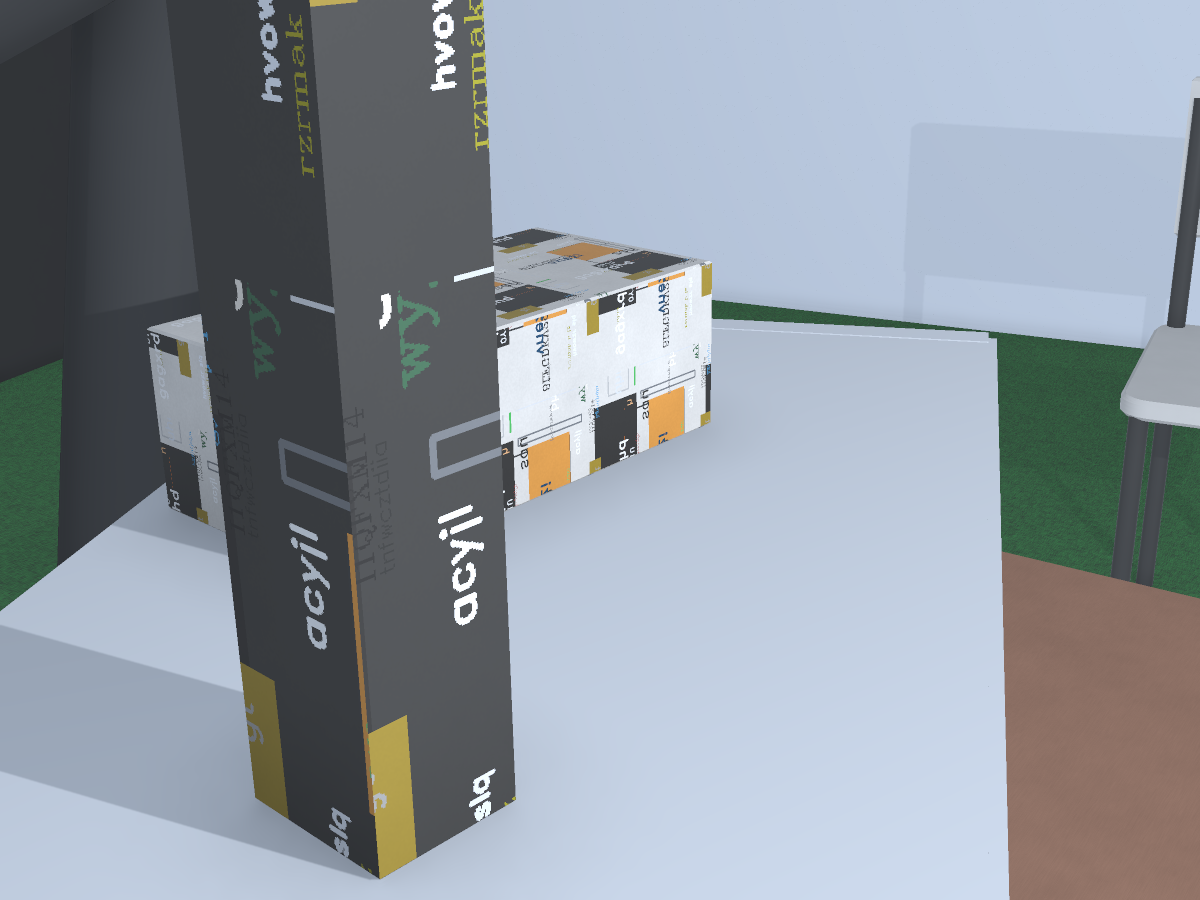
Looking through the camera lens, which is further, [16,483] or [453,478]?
[16,483]

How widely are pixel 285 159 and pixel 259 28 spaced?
2.3 cm

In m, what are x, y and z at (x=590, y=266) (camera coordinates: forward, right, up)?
(0.545, -0.003, 0.064)

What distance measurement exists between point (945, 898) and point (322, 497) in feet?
0.49

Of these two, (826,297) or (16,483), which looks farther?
(826,297)

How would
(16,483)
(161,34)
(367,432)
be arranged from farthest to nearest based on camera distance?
(16,483) > (161,34) > (367,432)

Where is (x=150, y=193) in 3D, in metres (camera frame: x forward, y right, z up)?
(0.627, -0.182, 0.104)

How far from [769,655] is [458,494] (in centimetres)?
13.0

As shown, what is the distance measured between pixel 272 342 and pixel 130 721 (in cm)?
13.5

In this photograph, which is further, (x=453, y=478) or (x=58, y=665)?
(x=58, y=665)

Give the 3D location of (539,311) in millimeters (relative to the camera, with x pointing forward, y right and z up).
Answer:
(493, -19, 44)

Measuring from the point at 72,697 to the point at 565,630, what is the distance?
128 mm

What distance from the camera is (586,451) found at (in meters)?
0.52

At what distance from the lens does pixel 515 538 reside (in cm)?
48.0

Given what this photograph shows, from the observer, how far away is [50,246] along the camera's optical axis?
385.8 cm

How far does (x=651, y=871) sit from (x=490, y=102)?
4.30 meters

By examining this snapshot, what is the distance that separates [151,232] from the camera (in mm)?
630

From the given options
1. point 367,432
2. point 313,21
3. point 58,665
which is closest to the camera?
point 313,21

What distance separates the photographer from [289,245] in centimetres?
28.0

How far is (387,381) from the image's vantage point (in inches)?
11.39

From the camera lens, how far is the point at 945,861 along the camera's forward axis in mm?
324

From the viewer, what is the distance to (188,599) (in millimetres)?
444

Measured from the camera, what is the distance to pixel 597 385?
1.700 ft
